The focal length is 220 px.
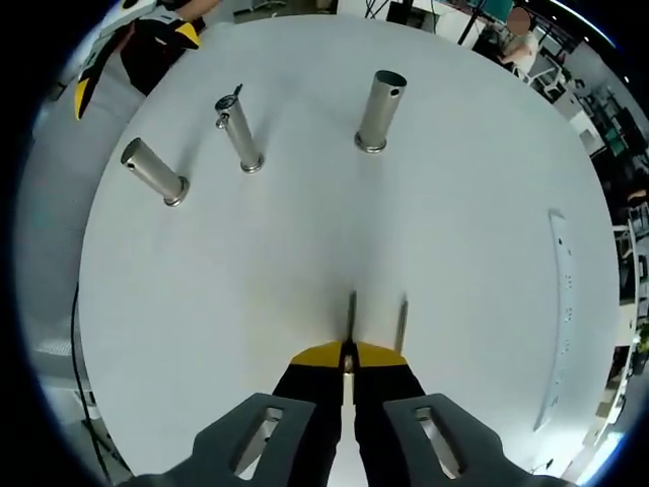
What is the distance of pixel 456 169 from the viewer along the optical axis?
160 millimetres

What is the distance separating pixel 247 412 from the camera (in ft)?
0.165

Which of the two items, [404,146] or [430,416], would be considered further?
[404,146]

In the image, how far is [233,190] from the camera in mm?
140

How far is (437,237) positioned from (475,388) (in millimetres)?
127

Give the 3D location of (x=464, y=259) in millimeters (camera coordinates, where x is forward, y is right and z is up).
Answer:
(142, 96, -8)

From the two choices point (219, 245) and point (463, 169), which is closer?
point (219, 245)

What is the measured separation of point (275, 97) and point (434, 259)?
199mm

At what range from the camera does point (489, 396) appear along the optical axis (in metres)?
0.117

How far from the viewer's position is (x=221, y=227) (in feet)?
0.437

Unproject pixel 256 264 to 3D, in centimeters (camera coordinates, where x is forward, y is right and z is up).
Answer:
(13.0, -5.1, -1.0)

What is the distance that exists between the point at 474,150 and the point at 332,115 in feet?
0.470

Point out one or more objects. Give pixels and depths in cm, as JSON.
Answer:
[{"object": "cotter pin", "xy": [350, 320], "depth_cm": 12.7}]

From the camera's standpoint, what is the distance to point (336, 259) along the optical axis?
134 millimetres

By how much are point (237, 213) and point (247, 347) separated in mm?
89

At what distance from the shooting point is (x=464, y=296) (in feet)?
0.443

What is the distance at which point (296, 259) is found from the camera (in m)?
0.132

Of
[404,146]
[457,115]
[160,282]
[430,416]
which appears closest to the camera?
[430,416]
